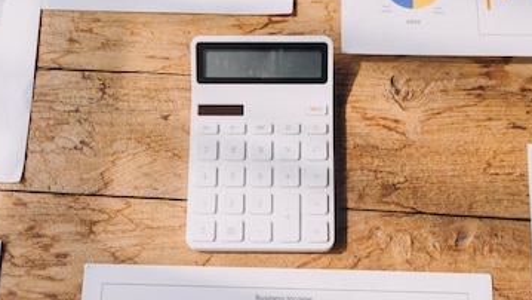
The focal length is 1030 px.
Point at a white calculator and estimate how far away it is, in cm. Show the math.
Position in the image: (261, 144)
Opposite edges: (260, 250), (263, 37)
Span in the image = √((263 - 260)² + (250 - 37)²) = 213 px
True span ≈ 15.5 cm
Depth = focal length × true span / span in the image = 1030 × 15.5 / 213 = 75.0 cm
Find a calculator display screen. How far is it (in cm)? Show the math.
Position in the image: (263, 63)
Opposite edges: (197, 63), (328, 63)
Span in the image = 328 - 197 = 131 px
True span ≈ 9.6 cm
Depth = focal length × true span / span in the image = 1030 × 9.6 / 131 = 75.5 cm
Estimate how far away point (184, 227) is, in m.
0.75
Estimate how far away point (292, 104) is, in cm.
75.3
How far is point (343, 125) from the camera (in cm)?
76.7
